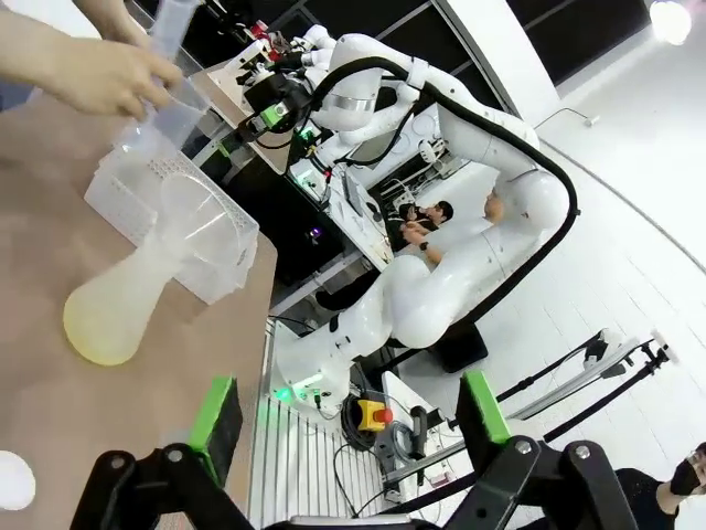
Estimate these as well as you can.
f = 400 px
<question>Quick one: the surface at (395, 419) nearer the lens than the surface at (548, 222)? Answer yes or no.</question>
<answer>no</answer>
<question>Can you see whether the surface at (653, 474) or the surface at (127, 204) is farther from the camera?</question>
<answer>the surface at (653, 474)</answer>
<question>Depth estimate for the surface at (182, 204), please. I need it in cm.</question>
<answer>33.3 cm</answer>
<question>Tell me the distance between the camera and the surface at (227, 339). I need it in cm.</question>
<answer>60.3 cm</answer>
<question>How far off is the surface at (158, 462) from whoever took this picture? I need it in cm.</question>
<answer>9.4 cm</answer>
